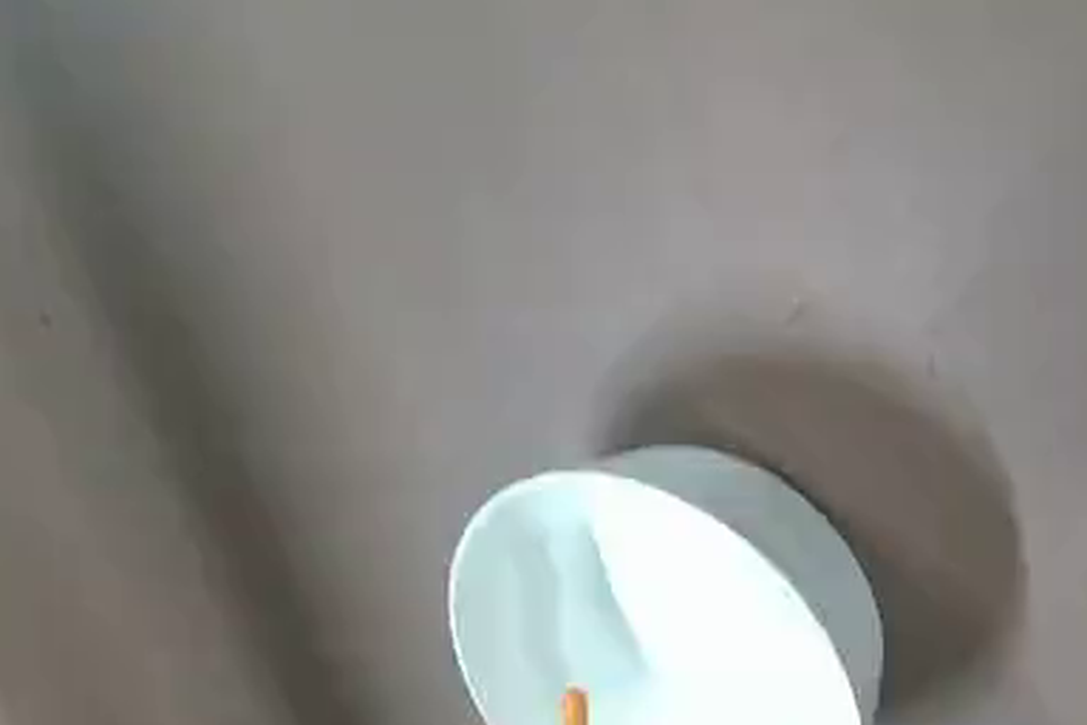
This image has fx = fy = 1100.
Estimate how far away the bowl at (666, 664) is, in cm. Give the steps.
Real span ≈ 11.4 cm
Edge pixels: (450, 626), (878, 693)
Span in pixels = √((878 − 450)² + (693 − 626)²) = 433 px
Depth = focal length × real span / span in pixels = 1100 × 11.4 / 433 = 29.0 cm
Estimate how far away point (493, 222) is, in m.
0.290
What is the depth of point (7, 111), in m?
0.383
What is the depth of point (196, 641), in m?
0.472
